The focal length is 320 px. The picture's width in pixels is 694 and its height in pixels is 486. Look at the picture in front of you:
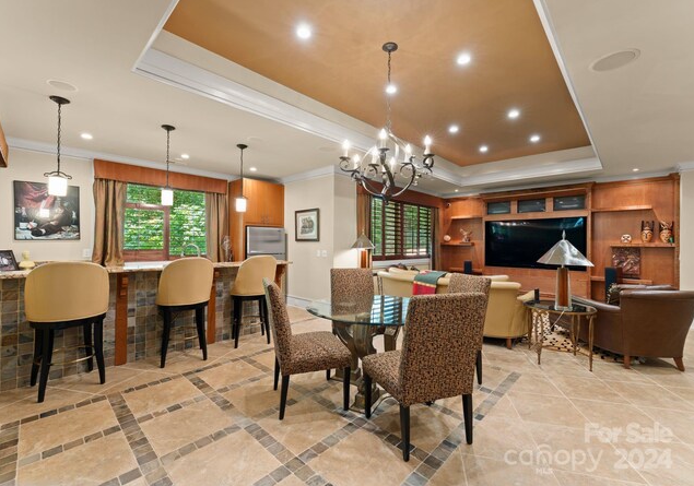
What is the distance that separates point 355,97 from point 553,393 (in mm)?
3506

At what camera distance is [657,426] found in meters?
2.23

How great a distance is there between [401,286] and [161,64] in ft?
12.4

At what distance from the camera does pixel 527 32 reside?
2.44 metres

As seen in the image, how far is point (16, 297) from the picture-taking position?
2.66m

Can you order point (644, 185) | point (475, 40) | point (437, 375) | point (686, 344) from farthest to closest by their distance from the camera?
point (644, 185), point (686, 344), point (475, 40), point (437, 375)

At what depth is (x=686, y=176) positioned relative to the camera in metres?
5.07

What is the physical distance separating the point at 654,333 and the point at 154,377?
486 centimetres

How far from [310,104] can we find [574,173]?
5016 millimetres

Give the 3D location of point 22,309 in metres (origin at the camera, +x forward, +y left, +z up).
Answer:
(2.69, 2.76, -0.57)

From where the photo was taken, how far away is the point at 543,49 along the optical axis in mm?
2666

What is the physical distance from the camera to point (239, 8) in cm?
223

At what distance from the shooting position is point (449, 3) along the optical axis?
2.16 m

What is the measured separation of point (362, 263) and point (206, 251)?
292cm

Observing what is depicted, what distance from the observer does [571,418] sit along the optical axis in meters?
2.32

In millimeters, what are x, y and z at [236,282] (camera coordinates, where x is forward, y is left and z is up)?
(3820, 1332, -476)

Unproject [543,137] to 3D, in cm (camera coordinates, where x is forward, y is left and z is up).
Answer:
(492, -307, 165)

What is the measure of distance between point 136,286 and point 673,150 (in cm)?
702

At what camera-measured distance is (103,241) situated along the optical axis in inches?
188

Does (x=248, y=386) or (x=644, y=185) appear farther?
(x=644, y=185)

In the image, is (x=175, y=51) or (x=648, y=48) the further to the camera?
(x=175, y=51)

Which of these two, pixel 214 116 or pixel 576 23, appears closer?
pixel 576 23

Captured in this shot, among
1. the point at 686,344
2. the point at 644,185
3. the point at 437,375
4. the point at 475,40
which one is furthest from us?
the point at 644,185
